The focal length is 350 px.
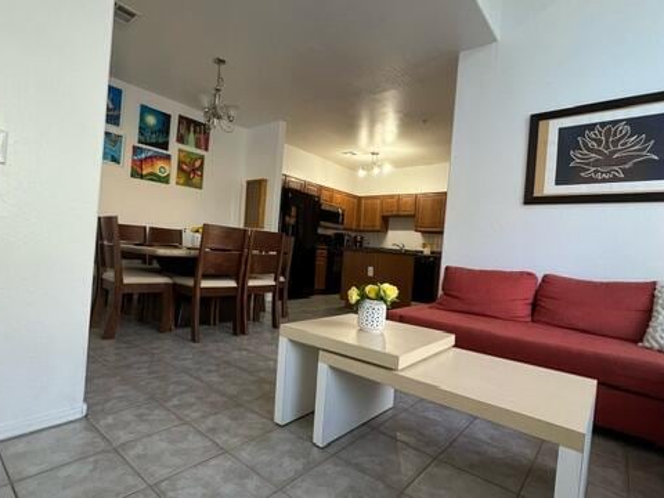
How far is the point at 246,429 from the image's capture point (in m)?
1.47

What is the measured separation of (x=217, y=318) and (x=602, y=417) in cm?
280

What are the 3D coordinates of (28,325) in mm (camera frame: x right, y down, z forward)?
(-1158, 292, 1266)

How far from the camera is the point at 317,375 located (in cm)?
154

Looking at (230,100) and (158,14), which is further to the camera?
(230,100)

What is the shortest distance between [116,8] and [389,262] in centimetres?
364

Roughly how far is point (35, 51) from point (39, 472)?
1.47 m

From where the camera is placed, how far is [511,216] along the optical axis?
104 inches

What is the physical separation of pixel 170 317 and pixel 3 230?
177cm

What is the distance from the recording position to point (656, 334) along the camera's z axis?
181 centimetres

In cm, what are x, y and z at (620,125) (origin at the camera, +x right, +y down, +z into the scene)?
(178, -77, 227)

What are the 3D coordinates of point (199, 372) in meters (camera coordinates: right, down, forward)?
(-0.80, 0.74, 2.05)

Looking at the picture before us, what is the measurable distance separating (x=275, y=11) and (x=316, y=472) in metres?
2.81

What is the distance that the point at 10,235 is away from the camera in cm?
121

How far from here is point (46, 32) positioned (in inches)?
49.7

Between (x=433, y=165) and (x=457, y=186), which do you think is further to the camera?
(x=433, y=165)

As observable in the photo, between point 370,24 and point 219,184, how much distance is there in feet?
9.69

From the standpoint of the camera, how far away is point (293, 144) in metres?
5.59

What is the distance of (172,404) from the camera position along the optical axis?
1634 mm

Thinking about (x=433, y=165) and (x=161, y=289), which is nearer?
(x=161, y=289)

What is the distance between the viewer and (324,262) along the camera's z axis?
19.9 ft

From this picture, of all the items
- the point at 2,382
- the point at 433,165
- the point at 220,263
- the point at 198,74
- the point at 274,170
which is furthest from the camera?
the point at 433,165

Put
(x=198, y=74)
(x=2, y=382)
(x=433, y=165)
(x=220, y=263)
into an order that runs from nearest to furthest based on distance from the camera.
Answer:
(x=2, y=382) < (x=220, y=263) < (x=198, y=74) < (x=433, y=165)
